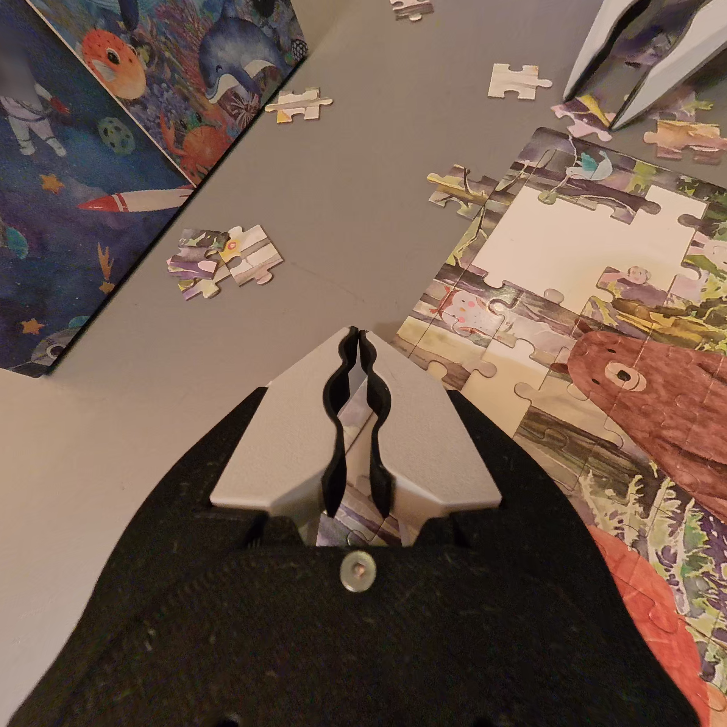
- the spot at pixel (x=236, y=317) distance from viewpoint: 17.9 cm
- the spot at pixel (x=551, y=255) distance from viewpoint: 17.3 cm
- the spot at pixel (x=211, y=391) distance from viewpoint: 16.7 cm
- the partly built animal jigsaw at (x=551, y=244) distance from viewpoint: 17.5 cm
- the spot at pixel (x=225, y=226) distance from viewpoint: 20.0 cm
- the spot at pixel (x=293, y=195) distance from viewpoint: 20.3 cm
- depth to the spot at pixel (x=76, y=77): 15.0 cm
